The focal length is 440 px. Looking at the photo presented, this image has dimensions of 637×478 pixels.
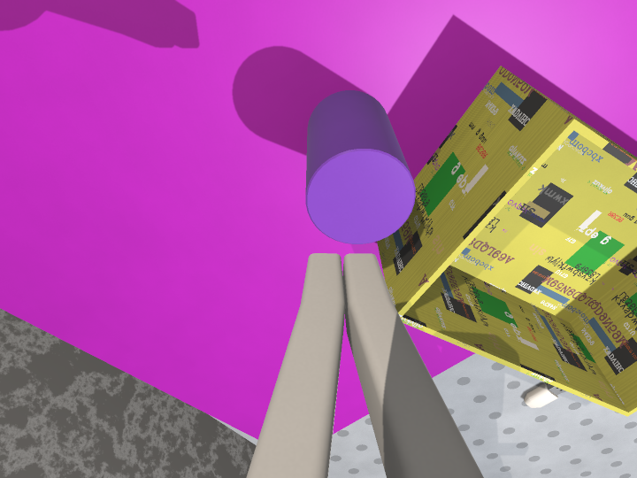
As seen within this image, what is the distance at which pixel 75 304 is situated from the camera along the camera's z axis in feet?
1.029

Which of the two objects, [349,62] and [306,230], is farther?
[306,230]

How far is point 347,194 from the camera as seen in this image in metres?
0.179

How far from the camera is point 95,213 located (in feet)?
0.889

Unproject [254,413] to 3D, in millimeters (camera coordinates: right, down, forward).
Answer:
(-56, 154, 390)

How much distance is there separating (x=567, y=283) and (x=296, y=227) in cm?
19.0

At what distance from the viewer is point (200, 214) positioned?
272mm

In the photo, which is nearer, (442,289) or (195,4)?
(195,4)

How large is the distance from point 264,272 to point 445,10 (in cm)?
18.5

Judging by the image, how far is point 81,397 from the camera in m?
0.582

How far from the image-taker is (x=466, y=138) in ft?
0.736

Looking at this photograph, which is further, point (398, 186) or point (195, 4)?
point (195, 4)

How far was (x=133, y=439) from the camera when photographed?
24.06 inches

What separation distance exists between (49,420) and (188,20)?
52.7 centimetres

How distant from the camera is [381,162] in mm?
171

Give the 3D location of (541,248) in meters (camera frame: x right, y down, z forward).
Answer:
(0.144, 0.006, 0.286)

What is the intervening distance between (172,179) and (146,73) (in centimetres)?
5.9

